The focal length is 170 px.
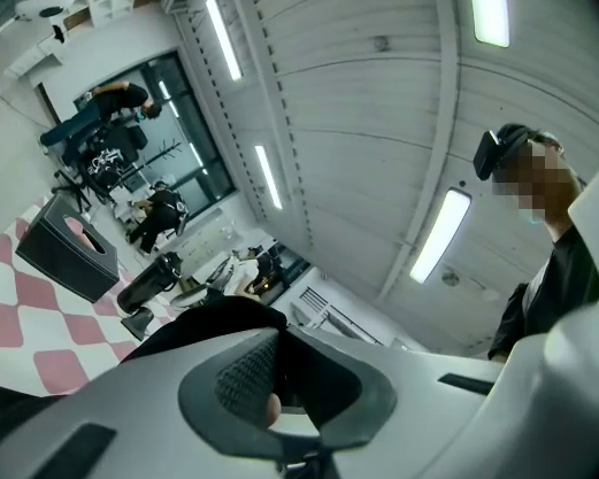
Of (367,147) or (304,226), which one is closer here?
(367,147)

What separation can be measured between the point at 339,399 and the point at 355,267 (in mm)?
3519

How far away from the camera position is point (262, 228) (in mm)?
5161

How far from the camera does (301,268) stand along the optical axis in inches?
209.44

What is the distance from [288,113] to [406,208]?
1.985 meters

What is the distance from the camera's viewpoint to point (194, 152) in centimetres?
325.1

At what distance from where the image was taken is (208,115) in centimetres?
300.5

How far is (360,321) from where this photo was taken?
418.6 centimetres

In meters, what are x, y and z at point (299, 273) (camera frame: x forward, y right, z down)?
(5.263, 0.006, 1.055)

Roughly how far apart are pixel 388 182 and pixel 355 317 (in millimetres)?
3629

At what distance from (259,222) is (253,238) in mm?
514

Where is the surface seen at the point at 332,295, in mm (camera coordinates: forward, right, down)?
(4728, 942, 1565)

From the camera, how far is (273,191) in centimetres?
302.1

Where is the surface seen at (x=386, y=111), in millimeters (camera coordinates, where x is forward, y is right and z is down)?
(1365, 847, -1194)

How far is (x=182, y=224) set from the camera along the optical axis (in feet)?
8.452

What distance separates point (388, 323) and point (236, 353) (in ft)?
16.310

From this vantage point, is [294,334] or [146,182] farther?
[146,182]

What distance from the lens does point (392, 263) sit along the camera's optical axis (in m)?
2.565

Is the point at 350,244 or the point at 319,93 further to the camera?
the point at 350,244

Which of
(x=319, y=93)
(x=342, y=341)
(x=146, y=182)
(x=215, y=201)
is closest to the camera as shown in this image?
(x=342, y=341)

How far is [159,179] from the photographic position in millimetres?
2847

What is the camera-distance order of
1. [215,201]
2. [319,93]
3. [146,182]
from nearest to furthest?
[319,93] → [146,182] → [215,201]

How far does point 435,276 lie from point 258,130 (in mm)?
3602
